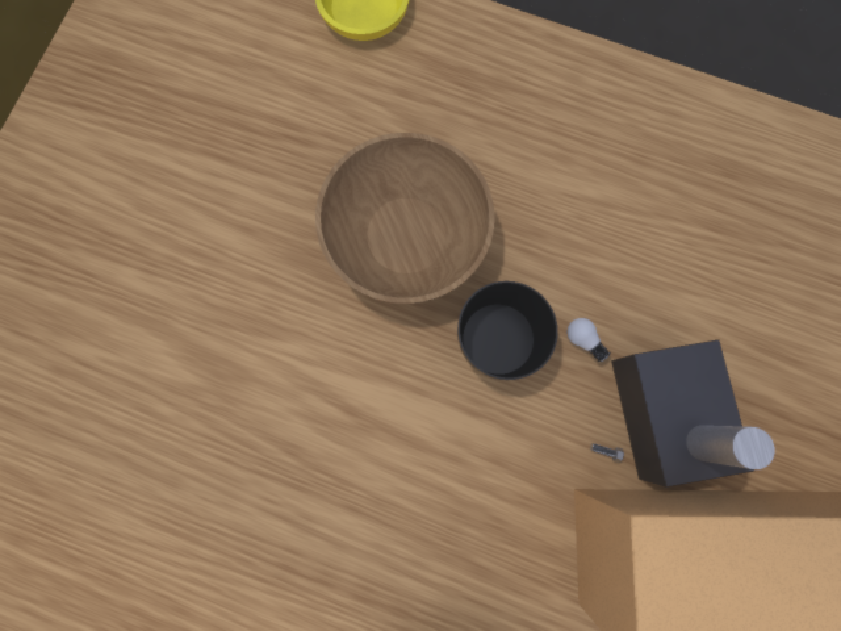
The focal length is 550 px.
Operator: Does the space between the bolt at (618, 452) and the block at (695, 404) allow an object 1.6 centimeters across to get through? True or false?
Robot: False.
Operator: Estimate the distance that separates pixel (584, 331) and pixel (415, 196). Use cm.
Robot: 16.3
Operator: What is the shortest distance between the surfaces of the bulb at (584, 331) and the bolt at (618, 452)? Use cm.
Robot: 5.8
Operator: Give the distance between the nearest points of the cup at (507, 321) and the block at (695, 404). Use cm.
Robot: 5.3
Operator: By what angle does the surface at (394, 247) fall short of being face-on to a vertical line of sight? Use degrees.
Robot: 0
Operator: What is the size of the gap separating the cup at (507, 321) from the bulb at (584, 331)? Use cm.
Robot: 2.1
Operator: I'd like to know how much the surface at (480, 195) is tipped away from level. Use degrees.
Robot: 71
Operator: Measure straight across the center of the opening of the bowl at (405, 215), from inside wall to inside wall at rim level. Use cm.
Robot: 11.7
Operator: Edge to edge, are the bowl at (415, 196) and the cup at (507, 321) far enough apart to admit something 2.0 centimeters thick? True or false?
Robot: False.
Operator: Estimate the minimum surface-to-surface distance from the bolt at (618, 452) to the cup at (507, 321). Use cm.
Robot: 7.1
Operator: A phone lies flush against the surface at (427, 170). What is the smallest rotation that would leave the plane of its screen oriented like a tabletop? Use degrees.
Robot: 52
